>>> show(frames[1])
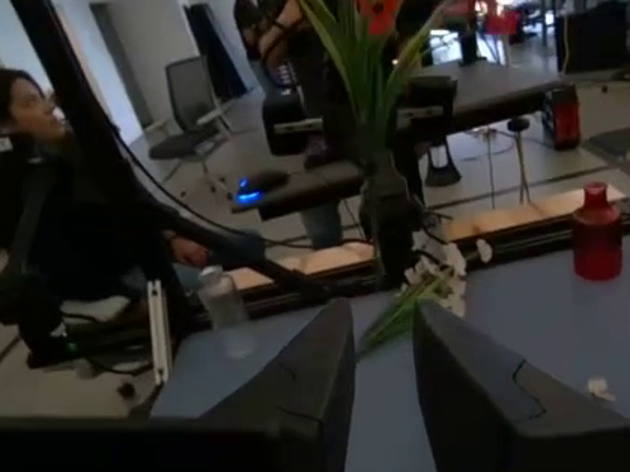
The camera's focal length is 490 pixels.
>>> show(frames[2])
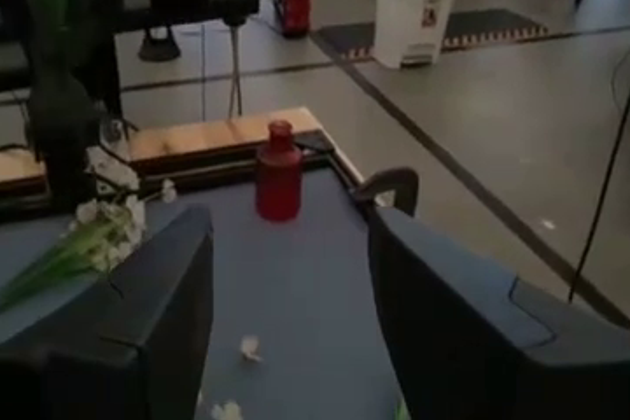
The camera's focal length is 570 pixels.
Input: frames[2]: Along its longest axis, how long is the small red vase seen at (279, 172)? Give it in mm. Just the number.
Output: 129
